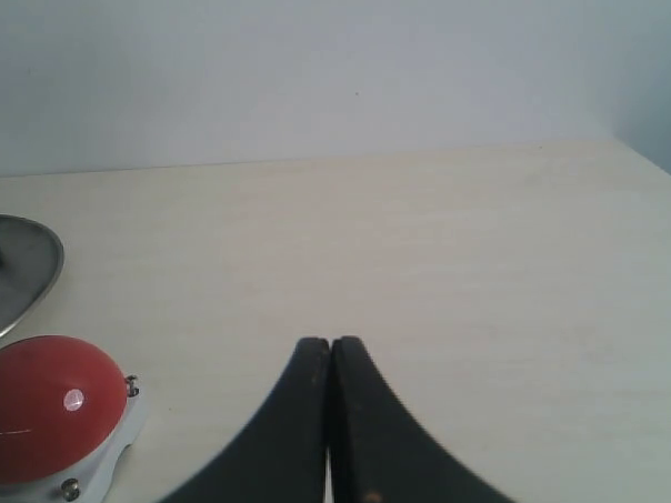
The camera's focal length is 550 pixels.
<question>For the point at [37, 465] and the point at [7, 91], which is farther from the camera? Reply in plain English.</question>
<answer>Of the point at [37, 465] and the point at [7, 91], the one with the larger depth is the point at [7, 91].</answer>
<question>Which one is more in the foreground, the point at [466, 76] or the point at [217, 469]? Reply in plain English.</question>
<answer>Comparing the point at [466, 76] and the point at [217, 469], the smaller distance from the camera belongs to the point at [217, 469].</answer>
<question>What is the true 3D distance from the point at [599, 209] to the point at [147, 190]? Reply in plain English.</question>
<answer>The point at [599, 209] and the point at [147, 190] sit about 49.5 centimetres from each other.</answer>
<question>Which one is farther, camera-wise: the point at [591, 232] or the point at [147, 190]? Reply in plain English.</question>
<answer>Measured from the camera, the farther of the point at [591, 232] and the point at [147, 190] is the point at [147, 190].</answer>
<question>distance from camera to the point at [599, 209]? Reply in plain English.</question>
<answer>From the lens, the point at [599, 209] is about 57.9 centimetres away.</answer>
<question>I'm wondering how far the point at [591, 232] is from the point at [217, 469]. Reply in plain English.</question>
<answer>Measured in 3D, the distance from the point at [217, 469] to the point at [591, 232] is 54.2 centimetres.</answer>
